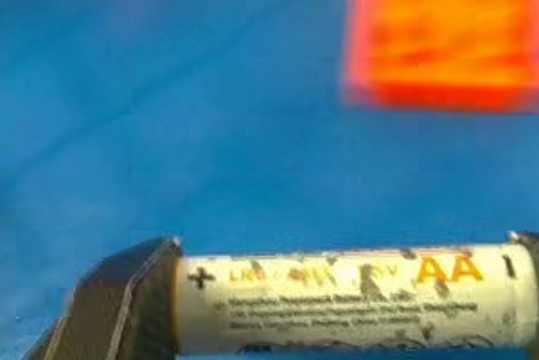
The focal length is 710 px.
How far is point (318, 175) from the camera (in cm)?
14.3
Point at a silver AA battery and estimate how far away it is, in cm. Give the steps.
Pixel: (356, 297)
Opposite edges: (355, 251), (358, 348)
Apparent size = √((358 - 355)² + (348 - 251)²) = 97 px
Actual size ≈ 1.3 cm
Distance from the camera = focal length × actual size / apparent size = 710 × 1.3 / 97 = 9.5 cm
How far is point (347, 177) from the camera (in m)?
0.142
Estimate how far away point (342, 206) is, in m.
0.139
